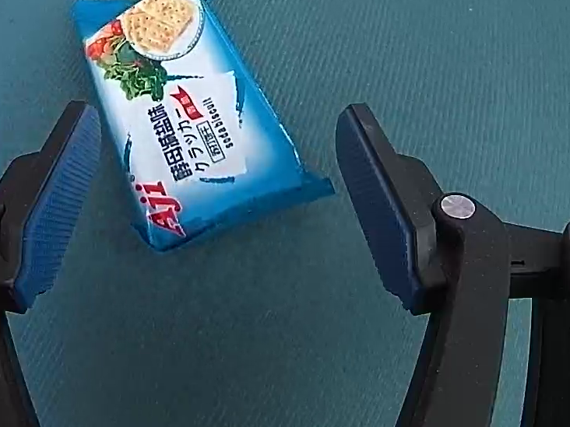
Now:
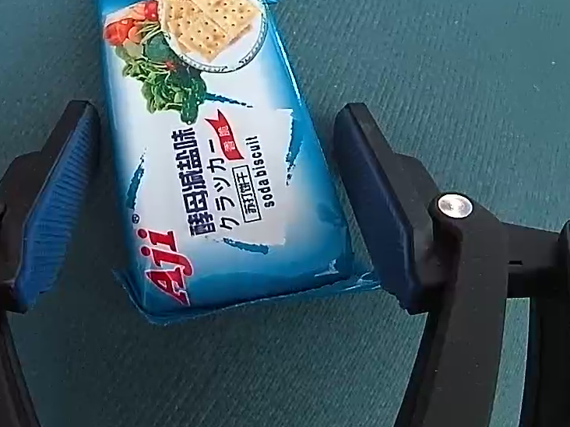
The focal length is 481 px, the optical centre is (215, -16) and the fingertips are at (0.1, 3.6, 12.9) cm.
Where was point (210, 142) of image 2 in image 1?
[176, 110]
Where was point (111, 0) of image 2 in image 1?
[87, 29]
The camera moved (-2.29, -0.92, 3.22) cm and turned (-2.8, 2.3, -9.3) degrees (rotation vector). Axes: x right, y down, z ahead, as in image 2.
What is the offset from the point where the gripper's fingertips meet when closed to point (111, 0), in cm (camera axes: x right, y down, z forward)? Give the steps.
In image 1: (87, 29)
Lens distortion: small
With the camera's turn undone = (87, 29) rotated by (2.8, -2.3, 9.3) degrees = (63, -17)
Shift in x = 63 - 111 = -48 px
Pixels from centre = 63 - 215 = -152 px
Depth = (focal length * move right - pixels from centre * move ahead) / shift = (481 * (-2.29) - (-152) * 3.22) / (-48) = (-1101.49 - (-489.44)) / (-48) = -612.05 / (-48) = 12.8 cm
Right of the camera = (x - centre x) * depth / focal length = (111 - 215) * 12.8 / 481 = -2.8 cm
Down from the camera = (y - centre y) * depth / focal length = (0 - (-16)) * 12.8 / 481 = 0.4 cm
Offset = (right, down, depth) - fingertips = (-2.8, 0.4, 12.8) - (0.1, 3.6, 12.9) = (-2.9, -3.2, -0.1) cm
Between the fingers? no
